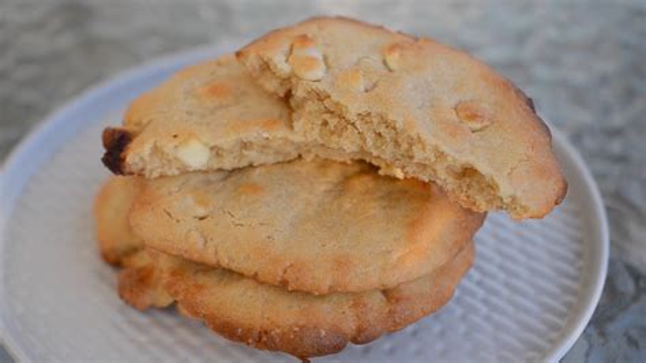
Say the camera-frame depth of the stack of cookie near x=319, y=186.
11.3 inches
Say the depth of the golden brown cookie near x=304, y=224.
10.8 inches
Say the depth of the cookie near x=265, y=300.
10.8 inches
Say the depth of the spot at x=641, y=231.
13.0 inches
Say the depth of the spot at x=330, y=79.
11.1 inches
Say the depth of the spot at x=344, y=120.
11.0 inches
